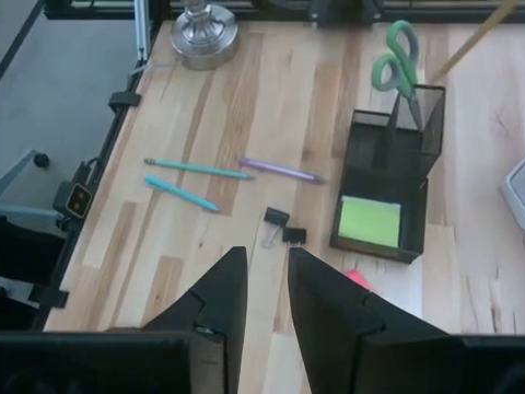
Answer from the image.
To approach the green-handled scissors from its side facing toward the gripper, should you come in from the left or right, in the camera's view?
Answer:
left
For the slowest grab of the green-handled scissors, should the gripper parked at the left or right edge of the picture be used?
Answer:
left
